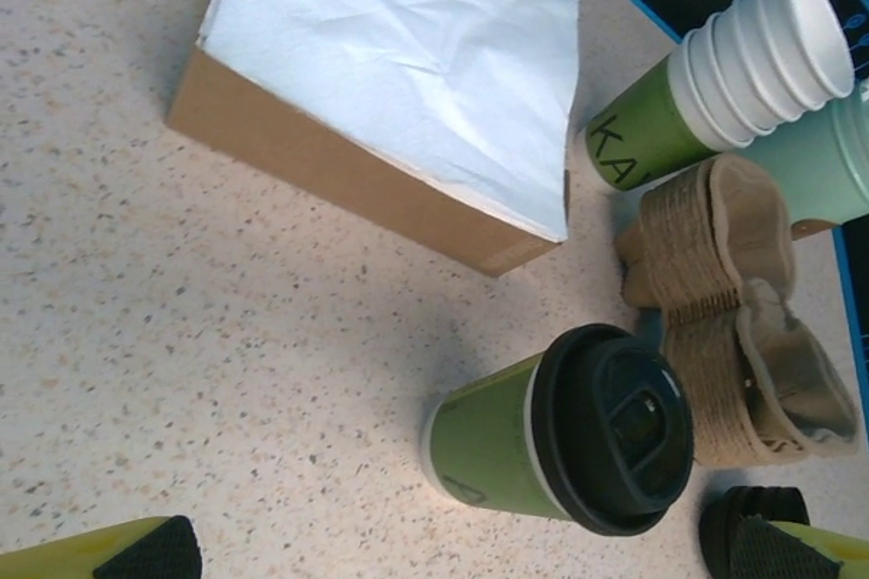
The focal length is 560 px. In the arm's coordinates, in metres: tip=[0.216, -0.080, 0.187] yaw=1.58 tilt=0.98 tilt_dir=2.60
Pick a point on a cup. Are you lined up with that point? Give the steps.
Cup: pixel (575, 436)
Where the gripper would land if it went straight down: (199, 530)
Error right in the picture ≈ 0.100 m
Error up in the picture ≈ 0.036 m
Picture right, in the arm's axes = (cos(yaw), sin(yaw)) = (cos(1.58), sin(1.58)) = (-0.009, 1.000)
Picture up, in the arm's axes = (-sin(yaw), cos(yaw)) = (-1.000, -0.009)
Move = error right × picture right + error up × picture up = 0.100 × (-0.009, 1.000) + 0.036 × (-1.000, -0.009) = (-0.037, 0.100) m
Goal = tip + move = (0.216, -0.080) + (-0.037, 0.100) = (0.179, 0.020) m
Distance to move = √((-0.037)² + 0.100²) = 0.107 m
Lined up (within 0.02 m)? 0.107 ≥ 0.02, so no
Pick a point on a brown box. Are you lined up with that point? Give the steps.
Brown box: pixel (224, 111)
Where the gripper would land if it went straight down: (199, 530)
Error right in the picture ≈ -0.024 m (measured parallel to the ground, though from here the point appears right of the landing spot)
Error up in the picture ≈ 0.174 m
Picture right, in the arm's axes = (cos(yaw), sin(yaw)) = (cos(1.58), sin(1.58)) = (-0.009, 1.000)
Picture up, in the arm's axes = (-sin(yaw), cos(yaw)) = (-1.000, -0.009)
Move = error right × picture right + error up × picture up = -0.024 × (-0.009, 1.000) + 0.174 × (-1.000, -0.009) = (-0.174, -0.026) m
Goal = tip + move = (0.216, -0.080) + (-0.174, -0.026) = (0.042, -0.106) m
Distance to move = √((-0.174)² + (-0.026)²) = 0.176 m
Lined up (within 0.02 m)? 0.176 ≥ 0.02, so no
